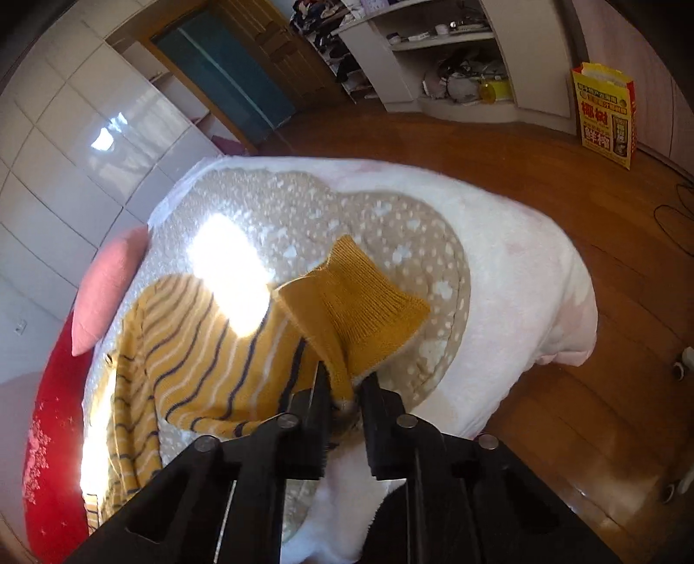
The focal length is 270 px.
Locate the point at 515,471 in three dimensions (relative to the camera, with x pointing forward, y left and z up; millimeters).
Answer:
(51, -48, -48)

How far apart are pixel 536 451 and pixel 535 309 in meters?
0.479

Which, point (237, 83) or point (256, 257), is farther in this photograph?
point (237, 83)

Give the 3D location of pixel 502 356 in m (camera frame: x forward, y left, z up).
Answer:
(0.138, -0.098, -0.035)

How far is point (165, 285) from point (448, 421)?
0.363 metres

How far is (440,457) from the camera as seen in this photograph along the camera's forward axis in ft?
0.199

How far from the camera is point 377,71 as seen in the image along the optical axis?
111.0 cm

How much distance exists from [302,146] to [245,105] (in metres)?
1.431

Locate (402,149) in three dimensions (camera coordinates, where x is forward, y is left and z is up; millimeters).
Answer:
(1119, -292, 723)

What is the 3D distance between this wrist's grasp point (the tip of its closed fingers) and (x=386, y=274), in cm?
5.7

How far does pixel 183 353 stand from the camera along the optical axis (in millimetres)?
206

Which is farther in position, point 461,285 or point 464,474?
point 461,285

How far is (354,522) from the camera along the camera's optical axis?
0.110m

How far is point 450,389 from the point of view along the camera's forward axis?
13.0 cm

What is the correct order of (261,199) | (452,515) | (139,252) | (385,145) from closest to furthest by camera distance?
(452,515) < (261,199) < (139,252) < (385,145)

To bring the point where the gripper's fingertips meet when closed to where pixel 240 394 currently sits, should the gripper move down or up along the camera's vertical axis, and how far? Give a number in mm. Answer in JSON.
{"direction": "down", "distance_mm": 25}

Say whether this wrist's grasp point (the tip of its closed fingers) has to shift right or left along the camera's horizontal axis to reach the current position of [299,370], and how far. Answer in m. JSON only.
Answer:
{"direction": "left", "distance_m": 0.025}

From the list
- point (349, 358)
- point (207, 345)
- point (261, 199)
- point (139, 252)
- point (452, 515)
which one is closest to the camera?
point (452, 515)

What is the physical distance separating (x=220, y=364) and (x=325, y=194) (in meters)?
0.167

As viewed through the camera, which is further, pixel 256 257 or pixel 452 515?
pixel 256 257

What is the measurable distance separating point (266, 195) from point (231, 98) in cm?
311.3

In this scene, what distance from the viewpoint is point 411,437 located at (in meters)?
0.071

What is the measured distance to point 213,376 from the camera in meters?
0.177

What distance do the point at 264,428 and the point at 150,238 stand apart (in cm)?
94.5

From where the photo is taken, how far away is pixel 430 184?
182 mm

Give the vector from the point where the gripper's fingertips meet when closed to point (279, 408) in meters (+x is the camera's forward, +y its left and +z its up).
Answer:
(0.013, 0.037, -0.026)

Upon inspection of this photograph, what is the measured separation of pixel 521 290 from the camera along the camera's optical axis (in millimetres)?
148
